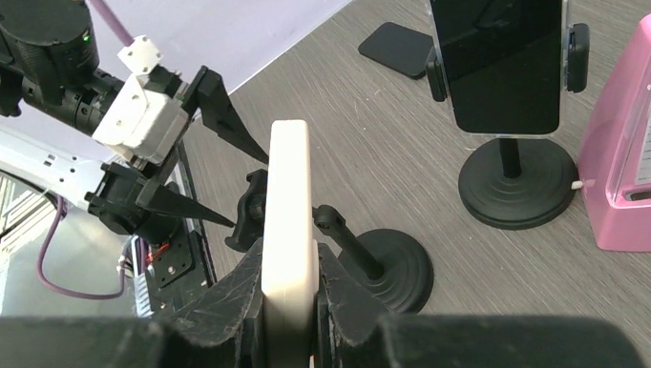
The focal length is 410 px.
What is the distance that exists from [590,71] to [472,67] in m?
0.292

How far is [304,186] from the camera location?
0.368 ft

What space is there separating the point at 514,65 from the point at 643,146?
122mm

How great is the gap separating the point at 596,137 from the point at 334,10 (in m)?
0.570

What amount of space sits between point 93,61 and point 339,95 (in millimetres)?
405

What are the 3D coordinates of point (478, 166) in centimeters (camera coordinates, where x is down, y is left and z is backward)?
(-1.9, -16.8, -46.7)

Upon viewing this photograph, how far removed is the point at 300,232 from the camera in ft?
0.336

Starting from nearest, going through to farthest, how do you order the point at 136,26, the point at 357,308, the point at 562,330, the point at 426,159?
the point at 562,330
the point at 357,308
the point at 426,159
the point at 136,26

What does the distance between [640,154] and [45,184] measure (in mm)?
626

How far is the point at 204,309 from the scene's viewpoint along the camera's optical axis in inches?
3.17

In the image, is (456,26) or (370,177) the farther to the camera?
(370,177)

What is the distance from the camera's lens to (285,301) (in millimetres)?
94

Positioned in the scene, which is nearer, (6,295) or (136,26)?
(136,26)

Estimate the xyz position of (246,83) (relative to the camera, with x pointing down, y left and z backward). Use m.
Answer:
(-0.195, 0.154, -0.800)

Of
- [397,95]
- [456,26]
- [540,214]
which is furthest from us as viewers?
[397,95]

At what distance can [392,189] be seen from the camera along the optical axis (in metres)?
0.520

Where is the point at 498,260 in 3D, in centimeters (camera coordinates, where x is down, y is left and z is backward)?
(7.7, -17.2, -41.8)

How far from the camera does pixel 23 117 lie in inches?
28.99

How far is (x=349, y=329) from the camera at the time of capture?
69mm

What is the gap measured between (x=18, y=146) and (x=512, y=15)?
55.5 cm

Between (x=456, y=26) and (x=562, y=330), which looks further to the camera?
(x=456, y=26)

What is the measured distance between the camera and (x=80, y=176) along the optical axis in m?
0.526

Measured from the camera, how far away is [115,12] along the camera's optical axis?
2.291 ft
